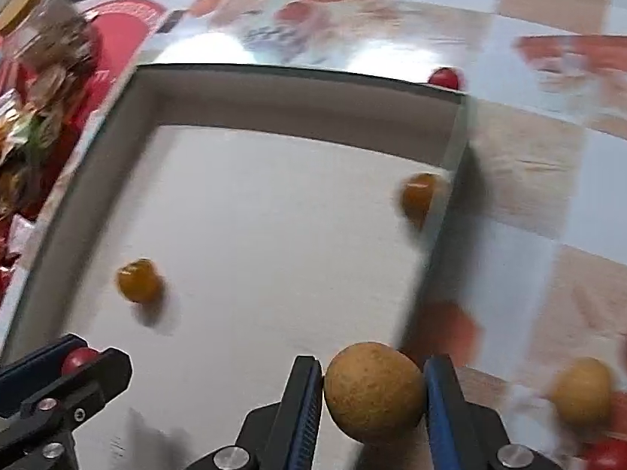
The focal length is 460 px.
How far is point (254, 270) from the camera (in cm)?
21.5
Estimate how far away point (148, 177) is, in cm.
25.4
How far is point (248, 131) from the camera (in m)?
0.245
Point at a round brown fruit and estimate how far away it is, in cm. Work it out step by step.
Location: (374, 394)
Opposite edges: (365, 342), (382, 439)
Size in pixels = √((382 − 365)² + (439 − 342)²) = 98 px
Real size ≈ 2.4 cm
Depth = focal length × real size / size in pixels = 460 × 2.4 / 98 = 11.3 cm
